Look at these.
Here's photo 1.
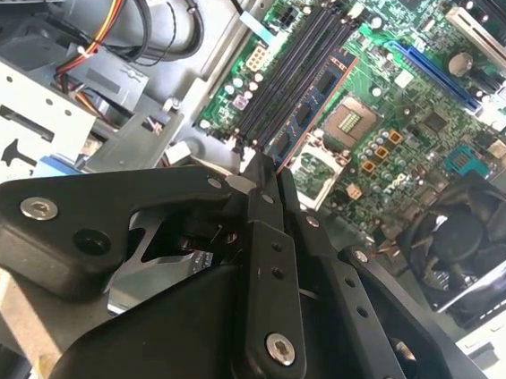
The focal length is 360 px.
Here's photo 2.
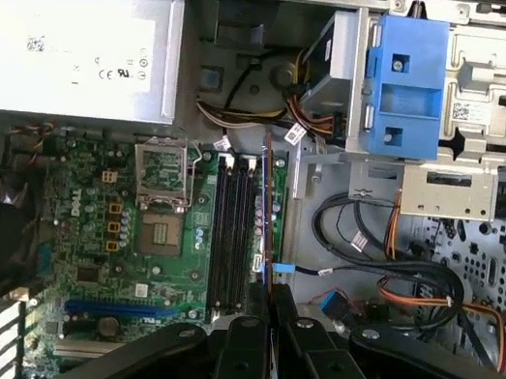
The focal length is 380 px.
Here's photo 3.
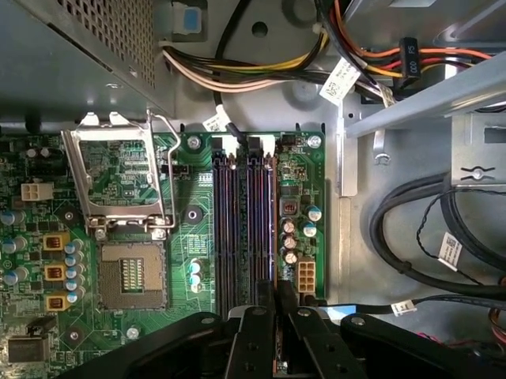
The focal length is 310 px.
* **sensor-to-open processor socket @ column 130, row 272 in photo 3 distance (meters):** 0.190
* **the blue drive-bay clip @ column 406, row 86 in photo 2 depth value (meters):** 0.225
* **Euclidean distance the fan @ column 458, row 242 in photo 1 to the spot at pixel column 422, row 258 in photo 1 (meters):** 0.035
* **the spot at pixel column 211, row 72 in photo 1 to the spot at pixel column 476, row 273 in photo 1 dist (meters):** 0.268
